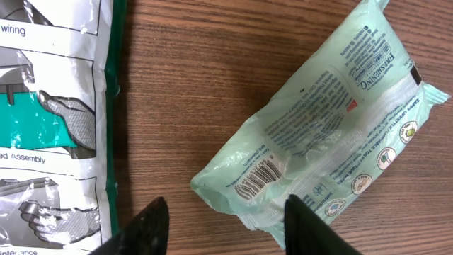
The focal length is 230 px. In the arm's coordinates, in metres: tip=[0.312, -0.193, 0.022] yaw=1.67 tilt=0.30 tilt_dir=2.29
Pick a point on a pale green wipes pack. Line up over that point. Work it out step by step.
Pale green wipes pack: at (315, 146)
Going straight down, the gripper lands at: (216, 189)
Error right in the image ≈ 0.048 m
Error up in the image ≈ 0.019 m
Image right, in the arm's axes = (cos(yaw), sin(yaw)) = (cos(1.67), sin(1.67)) = (-0.099, 0.995)
Image up, in the arm's axes = (-sin(yaw), cos(yaw)) = (-0.995, -0.099)
Move = error right × image right + error up × image up = 0.048 × (-0.099, 0.995) + 0.019 × (-0.995, -0.099) = (-0.024, 0.046) m
Target = tip + move = (0.312, -0.193) + (-0.024, 0.046) = (0.288, -0.147) m
Distance to move = √((-0.024)² + 0.046²) = 0.052 m
Lined up before the move (within 0.02 m)? 0.052 ≥ 0.02, so no
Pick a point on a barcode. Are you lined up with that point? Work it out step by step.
Barcode: at (265, 174)
Going straight down, the gripper lands at: (216, 189)
Error right in the image ≈ 0.024 m
Error up in the image ≈ 0.006 m
Image right, in the arm's axes = (cos(yaw), sin(yaw)) = (cos(1.67), sin(1.67)) = (-0.099, 0.995)
Image up, in the arm's axes = (-sin(yaw), cos(yaw)) = (-0.995, -0.099)
Move = error right × image right + error up × image up = 0.024 × (-0.099, 0.995) + 0.006 × (-0.995, -0.099) = (-0.008, 0.023) m
Target = tip + move = (0.312, -0.193) + (-0.008, 0.023) = (0.304, -0.170) m
Distance to move = √((-0.008)² + 0.023²) = 0.024 m
Lined up (within 0.02 m)? 0.024 ≥ 0.02, so no
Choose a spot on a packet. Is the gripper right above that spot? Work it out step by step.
Packet: at (59, 83)
Going straight down, the gripper lands at: (216, 189)
Error right in the image ≈ -0.059 m
Error up in the image ≈ 0.050 m
Image right, in the arm's axes = (cos(yaw), sin(yaw)) = (cos(1.67), sin(1.67)) = (-0.099, 0.995)
Image up, in the arm's axes = (-sin(yaw), cos(yaw)) = (-0.995, -0.099)
Move = error right × image right + error up × image up = -0.059 × (-0.099, 0.995) + 0.050 × (-0.995, -0.099) = (-0.044, -0.064) m
Target = tip + move = (0.312, -0.193) + (-0.044, -0.064) = (0.268, -0.257) m
Distance to move = √((-0.044)² + (-0.064)²) = 0.078 m
Lined up (within 0.02 m)? 0.078 ≥ 0.02, so no
